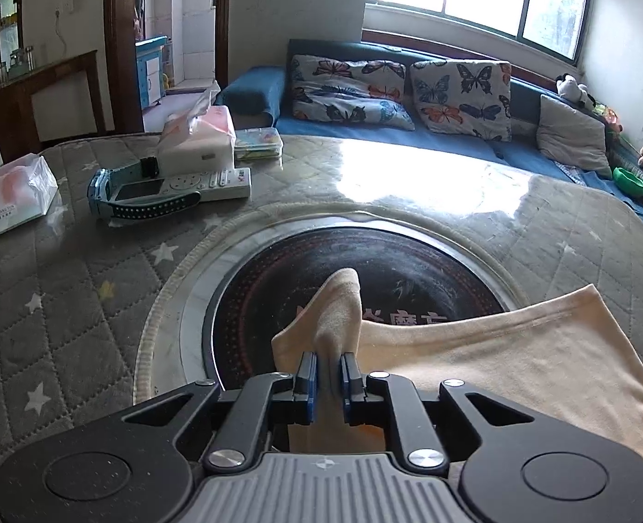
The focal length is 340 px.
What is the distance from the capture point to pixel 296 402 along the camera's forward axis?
0.096 m

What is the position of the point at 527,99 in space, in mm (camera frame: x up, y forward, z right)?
(1061, 1734, 1309)

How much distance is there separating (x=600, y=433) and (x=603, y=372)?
0.064 meters

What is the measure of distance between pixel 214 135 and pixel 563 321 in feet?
1.330

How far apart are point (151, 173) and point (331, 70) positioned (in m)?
1.594

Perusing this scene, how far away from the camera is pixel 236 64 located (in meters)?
1.815

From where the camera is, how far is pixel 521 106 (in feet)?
5.790

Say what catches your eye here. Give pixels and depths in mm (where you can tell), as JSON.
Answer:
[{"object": "cream garment", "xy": [509, 359], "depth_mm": 222}, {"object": "round dark burner", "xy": [398, 270], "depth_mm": 295}, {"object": "blue sofa", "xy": [394, 137]}, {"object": "remote", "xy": [205, 183], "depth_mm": 348}]

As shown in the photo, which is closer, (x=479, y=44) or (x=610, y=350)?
(x=610, y=350)

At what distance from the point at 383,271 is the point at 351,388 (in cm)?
19.6

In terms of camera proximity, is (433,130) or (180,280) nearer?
(180,280)

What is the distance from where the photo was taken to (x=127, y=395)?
181mm

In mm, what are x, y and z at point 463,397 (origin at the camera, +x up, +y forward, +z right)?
(-38, 85, 40)

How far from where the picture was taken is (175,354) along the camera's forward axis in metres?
0.212

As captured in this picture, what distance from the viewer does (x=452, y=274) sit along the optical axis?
0.974ft

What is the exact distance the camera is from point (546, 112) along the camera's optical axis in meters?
1.725

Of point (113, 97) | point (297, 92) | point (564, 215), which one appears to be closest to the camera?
point (564, 215)

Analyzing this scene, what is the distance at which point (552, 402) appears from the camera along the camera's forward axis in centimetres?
19.1
